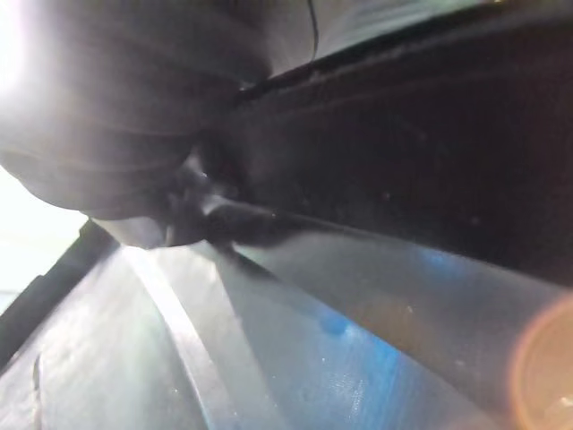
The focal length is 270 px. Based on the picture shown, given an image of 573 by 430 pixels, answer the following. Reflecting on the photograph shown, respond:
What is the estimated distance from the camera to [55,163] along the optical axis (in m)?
0.067

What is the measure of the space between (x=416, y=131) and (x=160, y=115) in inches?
2.47

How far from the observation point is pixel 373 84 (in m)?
0.062

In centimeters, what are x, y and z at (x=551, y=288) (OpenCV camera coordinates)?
(7.9, 1.8, 7.7)

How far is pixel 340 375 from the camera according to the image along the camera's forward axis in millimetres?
110

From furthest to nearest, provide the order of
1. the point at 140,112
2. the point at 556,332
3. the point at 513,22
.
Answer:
the point at 556,332 → the point at 140,112 → the point at 513,22

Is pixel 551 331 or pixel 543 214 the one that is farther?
pixel 551 331

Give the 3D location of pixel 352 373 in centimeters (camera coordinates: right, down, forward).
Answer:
(3.0, 6.0, 11.0)

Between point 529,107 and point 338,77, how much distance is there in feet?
0.126

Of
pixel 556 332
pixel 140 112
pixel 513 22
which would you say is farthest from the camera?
pixel 556 332

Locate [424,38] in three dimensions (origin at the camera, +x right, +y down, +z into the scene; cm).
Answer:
(2.8, -3.6, 5.2)

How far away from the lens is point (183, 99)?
0.227ft

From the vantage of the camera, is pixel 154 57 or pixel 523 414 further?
pixel 523 414

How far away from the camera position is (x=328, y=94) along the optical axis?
0.231 feet

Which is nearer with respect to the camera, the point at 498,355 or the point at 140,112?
the point at 140,112

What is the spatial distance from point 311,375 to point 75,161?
113mm

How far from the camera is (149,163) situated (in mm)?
79

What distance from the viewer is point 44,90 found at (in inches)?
2.16

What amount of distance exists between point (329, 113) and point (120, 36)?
4.9 cm

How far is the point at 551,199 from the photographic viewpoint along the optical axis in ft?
0.182

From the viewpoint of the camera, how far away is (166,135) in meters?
0.075

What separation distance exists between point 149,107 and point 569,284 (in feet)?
0.360

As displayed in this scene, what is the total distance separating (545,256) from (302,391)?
9.9 cm
